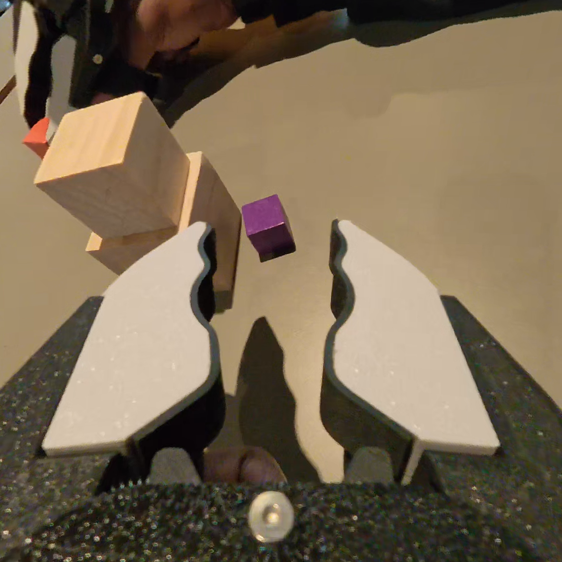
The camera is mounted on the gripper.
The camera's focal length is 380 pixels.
Query: how far the spot at pixel (236, 391) from the half-hidden red cube seen at (36, 135)
a: 0.05 m
b: 0.25 m
c: 0.12 m
Result: b
Query: depth check: the small purple cube seen at (266, 223) vs the half-hidden red cube seen at (36, 135), which is farther
a: the small purple cube
b: the half-hidden red cube
Result: b
Query: Could you estimate how far the plain wooden cube seen at (111, 169) is from the camera?
a: 0.28 m
b: 0.13 m
Result: b
